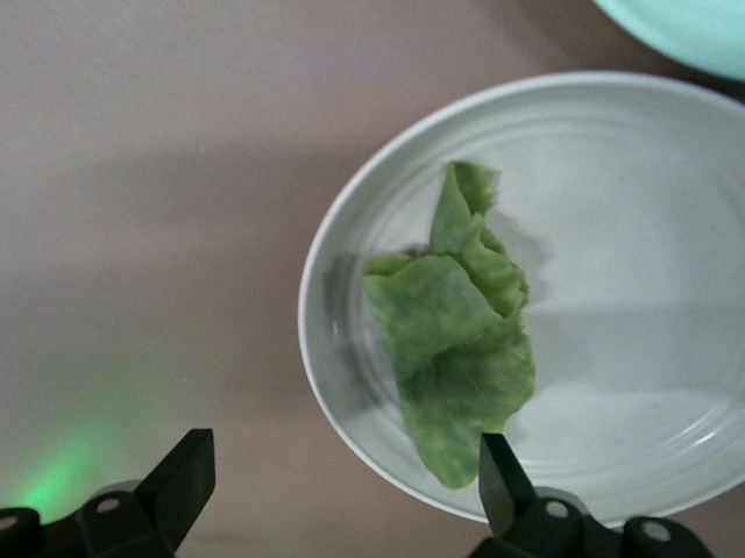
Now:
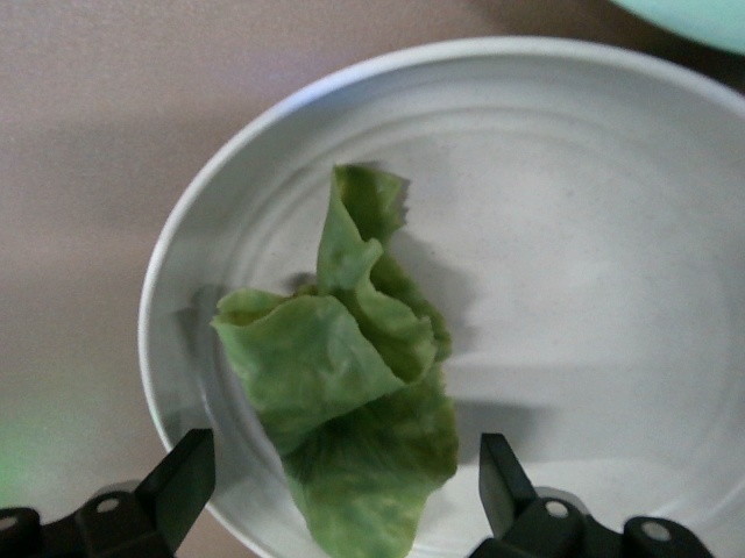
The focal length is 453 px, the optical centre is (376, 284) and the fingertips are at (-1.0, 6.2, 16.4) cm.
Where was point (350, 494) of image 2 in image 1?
[450, 415]
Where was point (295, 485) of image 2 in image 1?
[408, 406]
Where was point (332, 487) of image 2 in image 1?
[436, 409]
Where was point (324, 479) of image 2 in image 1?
[431, 402]
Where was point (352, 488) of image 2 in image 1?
[451, 410]
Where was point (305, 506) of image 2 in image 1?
[416, 423]
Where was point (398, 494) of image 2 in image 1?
[484, 417]
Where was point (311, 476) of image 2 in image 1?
[421, 398]
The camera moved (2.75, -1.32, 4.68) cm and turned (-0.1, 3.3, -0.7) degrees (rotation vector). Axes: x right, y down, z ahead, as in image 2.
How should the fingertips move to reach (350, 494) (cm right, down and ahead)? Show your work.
In image 1: (450, 415)
Lens distortion: small
With the camera's turn undone = (450, 415) rotated by (0.1, -3.3, 0.7) degrees = (422, 414)
Parallax in y = 414 - 494 = -80 px
Pixels from centre = 414 - 284 = 130 px
Depth = (focal length * move down - pixels from centre * move ahead) / parallax = (453 * (-1.32) - 130 * 4.68) / (-80) = (-597.96 - 608.4) / (-80) = -1206.36 / (-80) = 15.1 cm
Right of the camera = (x - centre x) * depth / focal length = (350 - 376) * 15.1 / 453 = -0.9 cm
Down from the camera = (y - centre y) * depth / focal length = (494 - 284) * 15.1 / 453 = 7.0 cm
Offset = (right, down, depth) - fingertips = (-0.9, 7.0, 15.1) - (-1.0, 6.2, 16.4) = (0.1, 0.8, -1.3) cm
Would the fingertips close on that exact spot? yes
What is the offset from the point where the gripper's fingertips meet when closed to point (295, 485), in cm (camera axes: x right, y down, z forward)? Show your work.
In image 1: (408, 406)
Lens distortion: small
With the camera's turn undone = (408, 406) rotated by (0.1, -3.3, 0.7) degrees = (380, 405)
Parallax in x = 380 - 295 = 85 px
Pixels from centre = 380 - 376 = 4 px
Depth = (focal length * move right - pixels from centre * move ahead) / parallax = (453 * 2.75 - 4 * 4.68) / 85 = (1245.75 - 18.72) / 85 = 1227.03 / 85 = 14.4 cm
Right of the camera = (x - centre x) * depth / focal length = (295 - 376) * 14.4 / 453 = -2.6 cm
Down from the camera = (y - centre y) * depth / focal length = (485 - 284) * 14.4 / 453 = 6.4 cm
Offset = (right, down, depth) - fingertips = (-2.6, 6.4, 14.4) - (-1.0, 6.2, 16.4) = (-1.6, 0.2, -2.0) cm
Would the fingertips close on that exact spot? yes
